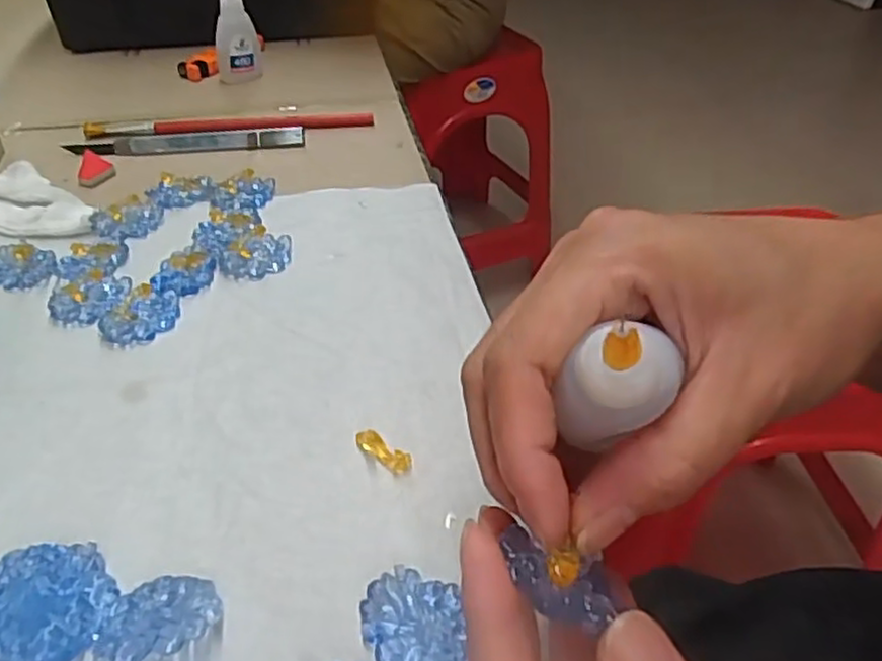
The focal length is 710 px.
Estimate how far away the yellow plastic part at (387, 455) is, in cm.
26.4
